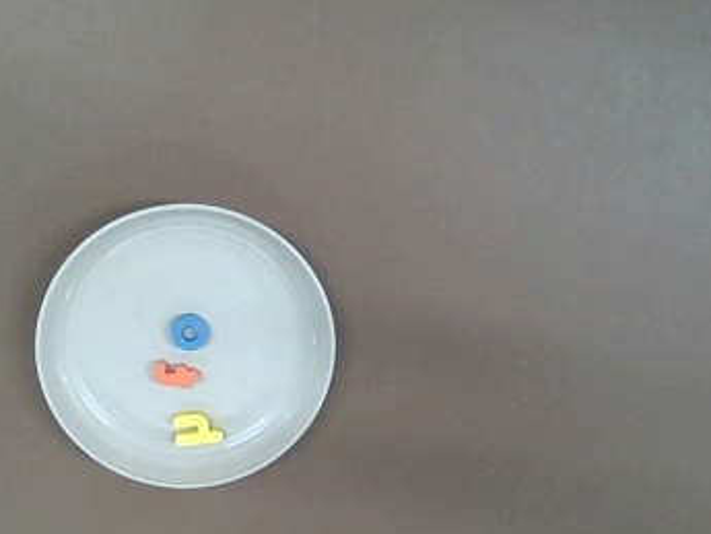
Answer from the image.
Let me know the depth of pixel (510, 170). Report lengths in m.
approximately 0.563 m
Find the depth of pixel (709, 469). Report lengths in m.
approximately 0.639 m
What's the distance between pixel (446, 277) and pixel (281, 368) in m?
approximately 0.132 m
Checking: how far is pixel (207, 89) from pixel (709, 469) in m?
approximately 0.479 m
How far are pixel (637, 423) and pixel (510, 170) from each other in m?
approximately 0.223 m
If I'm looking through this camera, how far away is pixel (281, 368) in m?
approximately 0.553 m
